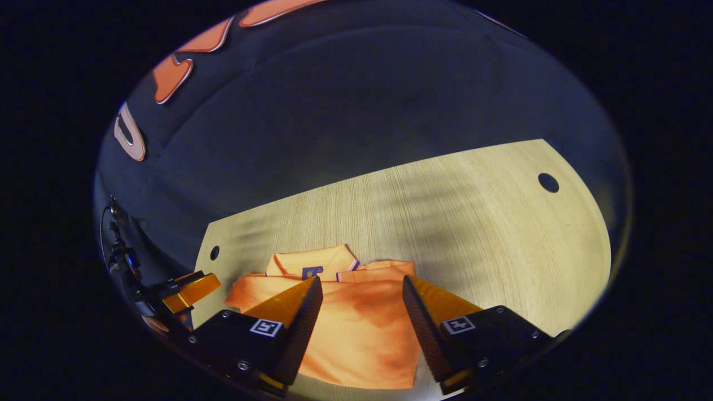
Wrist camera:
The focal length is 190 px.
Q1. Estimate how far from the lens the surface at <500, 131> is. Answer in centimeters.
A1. 25.0 centimeters, roughly.

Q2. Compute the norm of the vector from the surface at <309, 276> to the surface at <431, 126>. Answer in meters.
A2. Estimated: 0.340 meters.

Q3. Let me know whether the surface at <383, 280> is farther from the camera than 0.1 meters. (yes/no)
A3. yes

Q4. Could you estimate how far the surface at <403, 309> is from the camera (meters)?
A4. That's 0.176 meters.

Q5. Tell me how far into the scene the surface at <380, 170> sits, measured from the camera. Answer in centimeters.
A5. I'd estimate 36.5 centimeters.

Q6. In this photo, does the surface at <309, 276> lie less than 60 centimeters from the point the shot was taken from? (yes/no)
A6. yes

